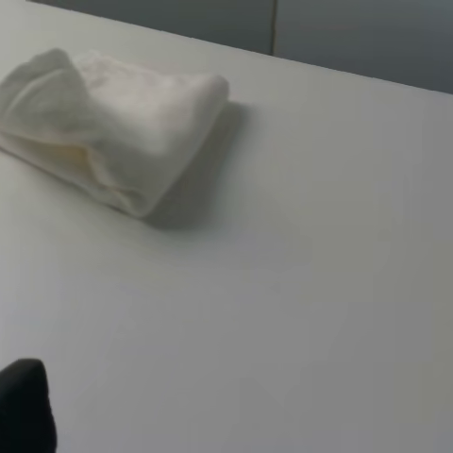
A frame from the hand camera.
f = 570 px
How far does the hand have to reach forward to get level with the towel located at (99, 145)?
Estimated 33.9 centimetres.
